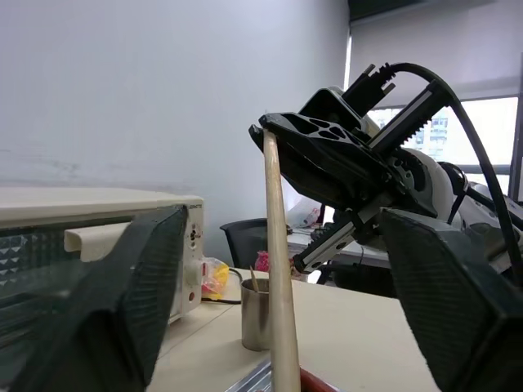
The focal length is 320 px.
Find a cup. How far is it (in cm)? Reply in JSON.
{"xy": [255, 302], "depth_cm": 46.5}
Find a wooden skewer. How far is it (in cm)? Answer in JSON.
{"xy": [283, 342], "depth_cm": 8.1}
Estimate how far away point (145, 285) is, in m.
0.070
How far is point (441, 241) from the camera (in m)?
0.072
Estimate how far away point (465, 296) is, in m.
0.066
